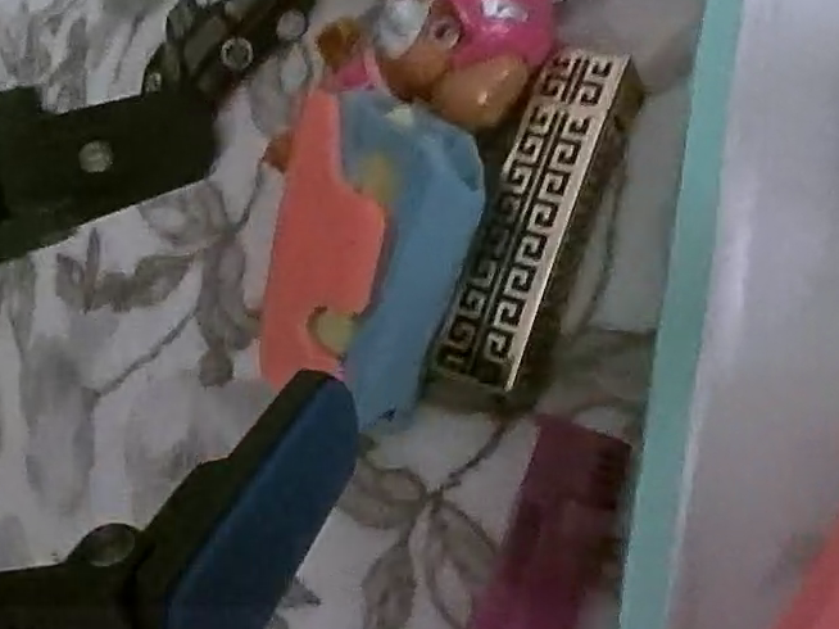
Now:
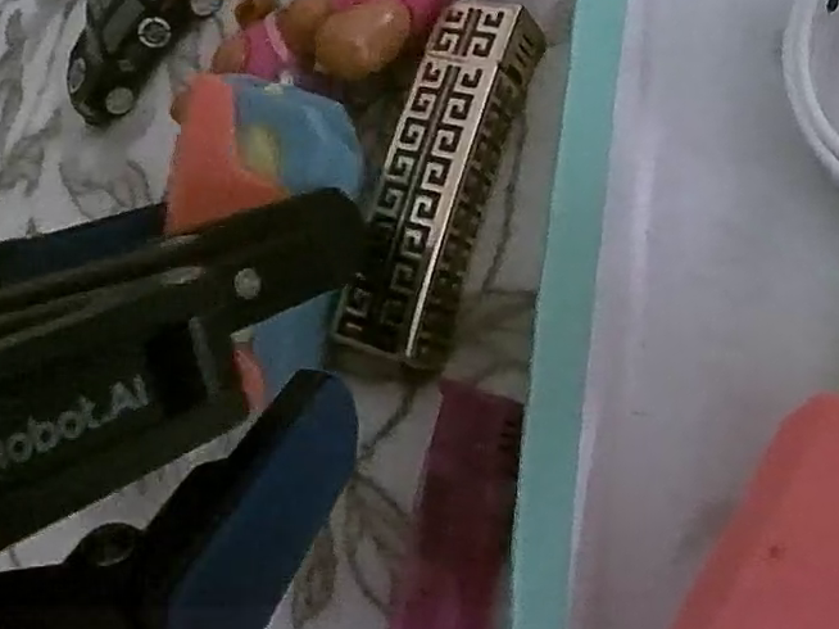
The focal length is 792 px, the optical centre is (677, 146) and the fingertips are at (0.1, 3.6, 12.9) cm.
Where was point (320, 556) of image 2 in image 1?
[394, 577]
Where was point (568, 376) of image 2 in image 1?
[677, 416]
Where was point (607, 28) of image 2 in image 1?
[718, 91]
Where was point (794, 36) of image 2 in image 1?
out of view
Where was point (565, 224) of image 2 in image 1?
[679, 274]
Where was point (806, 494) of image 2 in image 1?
out of view
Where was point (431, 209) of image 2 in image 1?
[538, 250]
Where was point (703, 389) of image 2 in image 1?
[795, 427]
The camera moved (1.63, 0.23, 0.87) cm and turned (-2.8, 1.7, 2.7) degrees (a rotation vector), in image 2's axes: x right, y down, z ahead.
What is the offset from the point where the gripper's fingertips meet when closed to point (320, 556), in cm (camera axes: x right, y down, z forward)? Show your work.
In image 1: (394, 577)
Lens distortion: too large to triangulate
Depth by eye ≈ 14.5 cm
Right of the camera ≈ -7.9 cm
Down from the camera ≈ 9.1 cm
From the fingertips = (right, down, depth) - fingertips = (-7.9, 9.1, 14.5) - (0.1, 3.6, 12.9) = (-8.0, 5.5, 1.6) cm
Would closing now pinch that exact spot? no
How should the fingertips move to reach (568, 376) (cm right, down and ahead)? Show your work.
In image 1: (677, 416)
Lens distortion: small
Corrected for the turn = (677, 416) rotated by (2.8, -1.7, -2.7) degrees = (665, 374)
Parallax in x = 665 - 568 = 97 px
Pixels from centre = 665 - 677 = -12 px
Depth = (focal length * move right - pixels from centre * move ahead) / parallax = (792 * 1.63 - (-12) * 0.87) / 97 = (1290.96 - (-10.44)) / 97 = 1301.4 / 97 = 13.4 cm
Right of the camera = (x - centre x) * depth / focal length = (568 - 677) * 13.4 / 792 = -1.8 cm
Down from the camera = (y - centre y) * depth / focal length = (376 - 146) * 13.4 / 792 = 3.9 cm
From the fingertips = (right, down, depth) - fingertips = (-1.8, 3.9, 13.4) - (0.1, 3.6, 12.9) = (-1.9, 0.3, 0.5) cm
Would closing now pinch that exact spot? maybe
